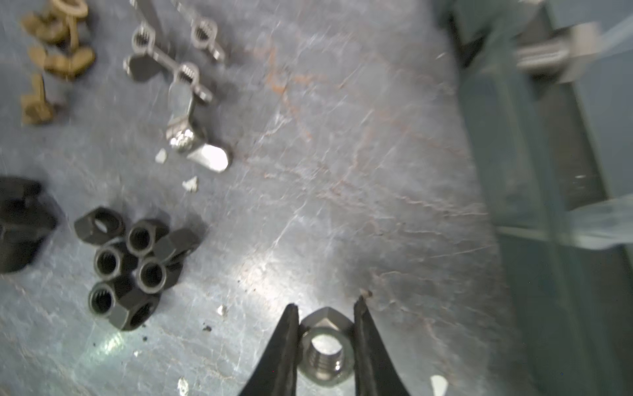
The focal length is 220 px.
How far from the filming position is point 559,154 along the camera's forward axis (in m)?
0.126

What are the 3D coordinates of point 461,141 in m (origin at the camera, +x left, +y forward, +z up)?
(-0.084, 0.133, 0.029)

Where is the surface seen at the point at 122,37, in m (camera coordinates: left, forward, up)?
(0.150, 0.167, 0.109)

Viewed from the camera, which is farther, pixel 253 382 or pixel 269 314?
pixel 269 314

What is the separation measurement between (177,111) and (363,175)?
0.399 ft

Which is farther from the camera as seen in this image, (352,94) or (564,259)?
(352,94)

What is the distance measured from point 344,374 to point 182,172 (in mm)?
147

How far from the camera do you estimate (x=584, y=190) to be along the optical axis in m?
0.123

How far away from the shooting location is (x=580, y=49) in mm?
107

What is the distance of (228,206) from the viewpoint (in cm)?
14.9

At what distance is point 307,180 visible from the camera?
143 millimetres

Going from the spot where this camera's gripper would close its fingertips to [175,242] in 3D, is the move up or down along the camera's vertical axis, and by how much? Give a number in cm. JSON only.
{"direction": "up", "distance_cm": 2.4}

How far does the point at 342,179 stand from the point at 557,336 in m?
0.120

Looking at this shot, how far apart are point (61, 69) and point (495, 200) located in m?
0.296

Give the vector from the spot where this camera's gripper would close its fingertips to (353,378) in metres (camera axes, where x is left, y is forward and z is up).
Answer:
(-0.019, 0.038, -0.052)

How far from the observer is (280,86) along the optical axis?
0.149 metres

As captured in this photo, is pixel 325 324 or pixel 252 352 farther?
pixel 252 352

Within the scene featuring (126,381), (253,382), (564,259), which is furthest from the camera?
(126,381)

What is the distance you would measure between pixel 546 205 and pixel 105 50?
0.936 ft

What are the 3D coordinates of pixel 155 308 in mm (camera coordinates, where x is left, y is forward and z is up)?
(111, 149, -72)

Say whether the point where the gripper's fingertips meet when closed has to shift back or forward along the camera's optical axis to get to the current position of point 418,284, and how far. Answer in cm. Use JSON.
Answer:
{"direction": "forward", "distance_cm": 3.6}

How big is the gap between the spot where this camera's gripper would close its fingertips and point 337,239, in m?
0.051

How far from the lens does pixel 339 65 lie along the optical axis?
145mm

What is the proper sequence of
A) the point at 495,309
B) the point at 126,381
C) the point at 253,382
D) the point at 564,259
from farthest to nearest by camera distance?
the point at 126,381 > the point at 495,309 > the point at 564,259 > the point at 253,382

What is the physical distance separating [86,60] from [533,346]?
333mm

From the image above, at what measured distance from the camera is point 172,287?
150 mm

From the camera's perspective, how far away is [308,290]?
0.139 meters
